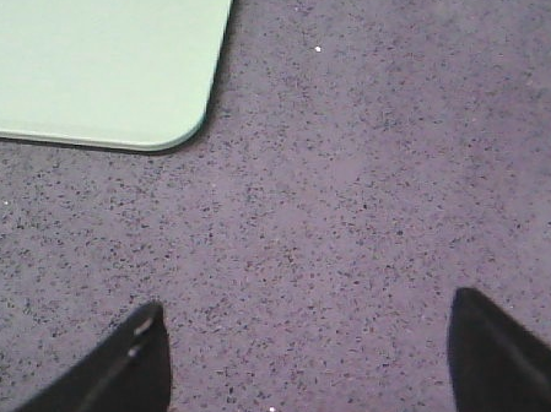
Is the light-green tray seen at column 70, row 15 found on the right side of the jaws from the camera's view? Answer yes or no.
No.

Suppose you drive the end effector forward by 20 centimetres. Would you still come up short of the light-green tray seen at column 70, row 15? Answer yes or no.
Yes.

